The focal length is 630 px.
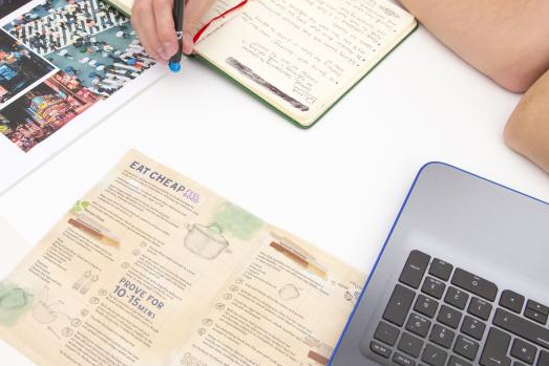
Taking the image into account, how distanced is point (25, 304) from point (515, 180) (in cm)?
47

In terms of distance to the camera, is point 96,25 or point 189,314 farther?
point 96,25

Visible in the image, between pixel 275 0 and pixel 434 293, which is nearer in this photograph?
pixel 434 293

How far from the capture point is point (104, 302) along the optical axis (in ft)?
1.73

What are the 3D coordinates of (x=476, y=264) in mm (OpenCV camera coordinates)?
(163, 66, 561)

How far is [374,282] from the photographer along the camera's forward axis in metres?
0.54

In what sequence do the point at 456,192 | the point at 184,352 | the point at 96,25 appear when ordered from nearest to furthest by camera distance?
the point at 184,352, the point at 456,192, the point at 96,25

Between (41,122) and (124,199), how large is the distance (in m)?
0.13

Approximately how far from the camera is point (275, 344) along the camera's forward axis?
527 mm

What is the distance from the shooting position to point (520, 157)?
0.67 m

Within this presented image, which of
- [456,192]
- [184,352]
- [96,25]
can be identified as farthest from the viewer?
[96,25]

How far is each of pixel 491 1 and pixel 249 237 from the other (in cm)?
39

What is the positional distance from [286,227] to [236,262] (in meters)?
0.06

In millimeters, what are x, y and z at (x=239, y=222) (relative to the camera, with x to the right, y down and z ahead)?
(-34, 36, 587)

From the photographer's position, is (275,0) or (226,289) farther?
(275,0)

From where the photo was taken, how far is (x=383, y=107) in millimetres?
690

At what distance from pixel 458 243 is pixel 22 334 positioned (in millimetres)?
374

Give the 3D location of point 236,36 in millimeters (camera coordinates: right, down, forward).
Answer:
(-44, -166, 703)

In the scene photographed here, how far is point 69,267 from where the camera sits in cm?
54

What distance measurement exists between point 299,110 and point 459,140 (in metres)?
0.16

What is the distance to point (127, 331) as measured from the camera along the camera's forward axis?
0.52 metres

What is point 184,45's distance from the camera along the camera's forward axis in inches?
25.8

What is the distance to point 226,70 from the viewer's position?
672 millimetres
